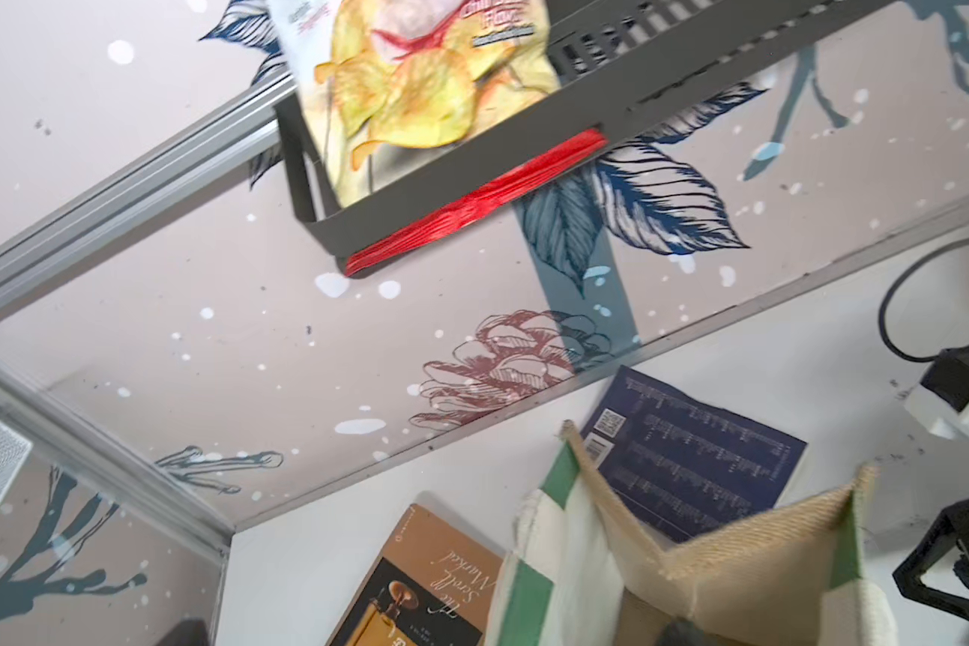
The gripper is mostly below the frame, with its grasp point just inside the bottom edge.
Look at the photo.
[INFO] wrist image vertical delta from the gripper axis to the bag @ [403, 0] (millimetres): up by 127
[INFO] lateral gap from the jaws to the bag @ [403, 0] (millimetres): left by 14
